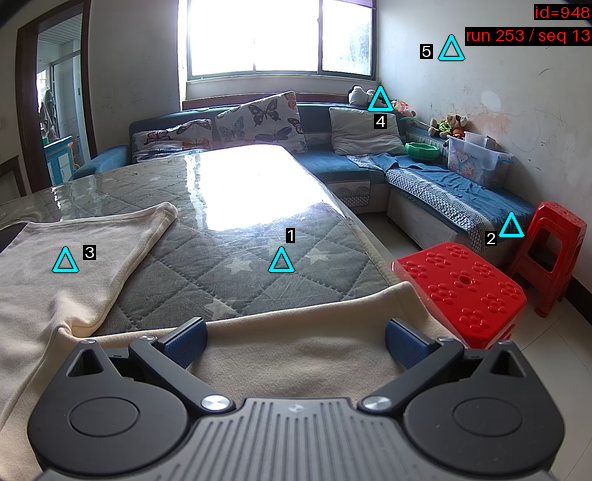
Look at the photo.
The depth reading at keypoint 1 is 22.1 centimeters.
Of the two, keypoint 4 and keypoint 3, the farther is keypoint 4.
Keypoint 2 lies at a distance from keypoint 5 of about 156.7 centimeters.
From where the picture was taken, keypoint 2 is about 101.6 centimeters away.
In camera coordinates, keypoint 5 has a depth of 142.7 centimeters.
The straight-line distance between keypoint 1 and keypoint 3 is 22.4 centimeters.
